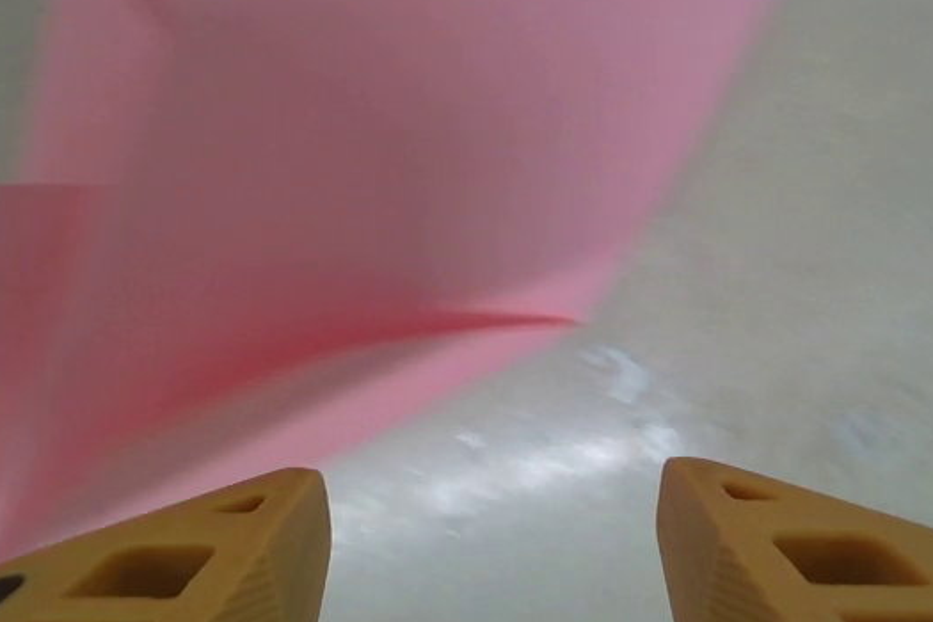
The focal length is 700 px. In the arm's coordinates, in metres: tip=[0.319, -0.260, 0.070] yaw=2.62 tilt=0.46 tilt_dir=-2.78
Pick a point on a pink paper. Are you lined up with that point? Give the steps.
Pink paper: pixel (379, 79)
Spot straight below the gripper: (411, 381)
Error right in the picture ≈ -0.007 m
Error up in the picture ≈ 0.061 m
Picture right, in the arm's axes = (cos(yaw), sin(yaw)) = (cos(2.62), sin(2.62)) = (-0.867, 0.498)
Picture up, in the arm's axes = (-sin(yaw), cos(yaw)) = (-0.498, -0.867)
Move = error right × picture right + error up × picture up = -0.007 × (-0.867, 0.498) + 0.061 × (-0.498, -0.867) = (-0.024, -0.056) m
Target = tip + move = (0.319, -0.260) + (-0.024, -0.056) = (0.295, -0.316) m
Length of the move = √((-0.024)² + (-0.056)²) = 0.061 m
Lined up (within 0.02 m)? 0.061 ≥ 0.02, so no
